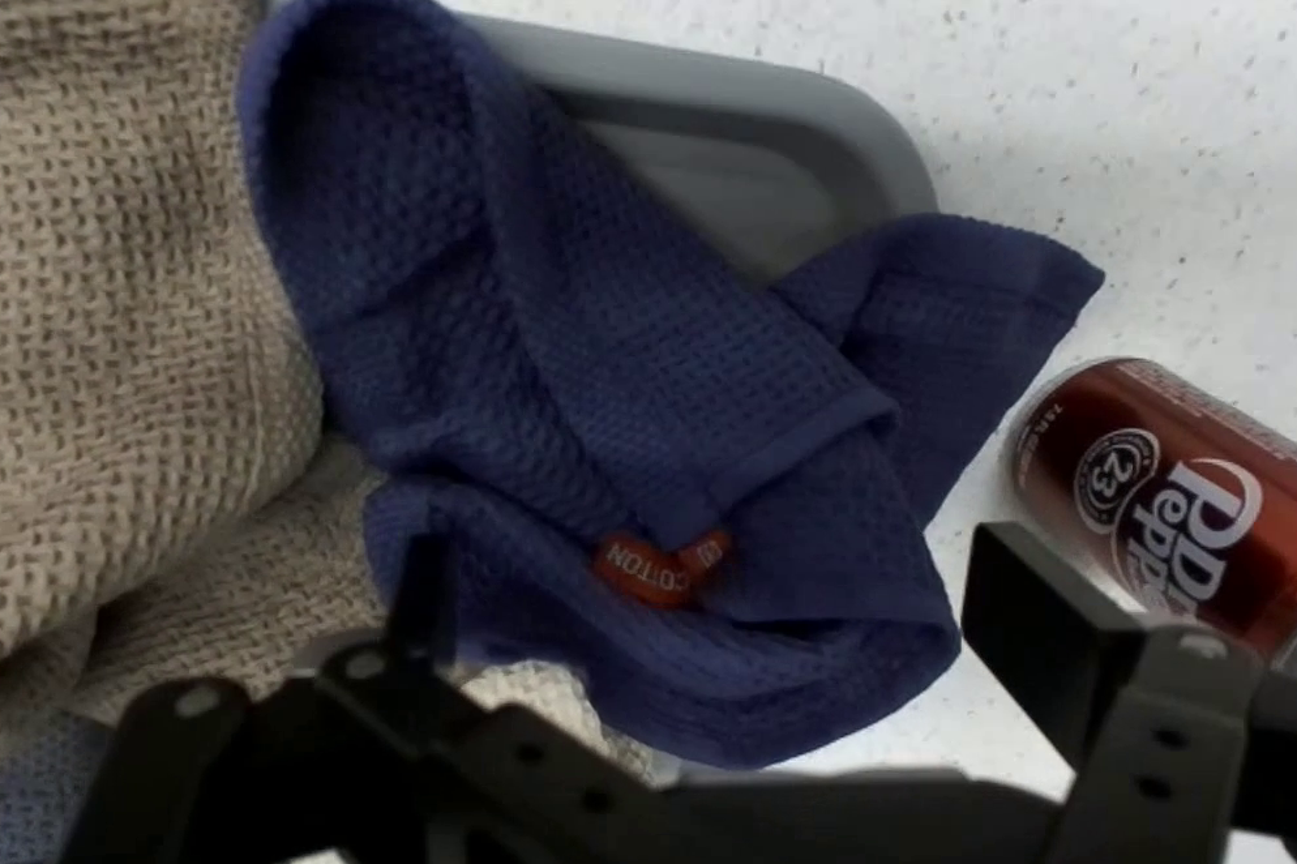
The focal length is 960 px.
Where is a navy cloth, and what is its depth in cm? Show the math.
Pixel: (589, 379)
Edges: (484, 663), (664, 198)
Apparent size = √((664 − 484)² + (663 − 198)²) = 499 px
Actual size ≈ 11.8 cm
Depth = focal length × actual size ÷ apparent size = 960 × 11.8 ÷ 499 = 22.7 cm
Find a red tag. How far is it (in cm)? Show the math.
Pixel: (651, 570)
Edges: (595, 573), (714, 568)
Apparent size = √((714 − 595)² + (573 − 568)²) = 119 px
Actual size ≈ 2.8 cm
Depth = focal length × actual size ÷ apparent size = 960 × 2.8 ÷ 119 = 22.6 cm
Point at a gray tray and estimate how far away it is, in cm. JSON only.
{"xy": [739, 183], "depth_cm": 24.2}
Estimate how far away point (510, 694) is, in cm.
23.2
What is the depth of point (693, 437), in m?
0.217
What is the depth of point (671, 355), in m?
0.221
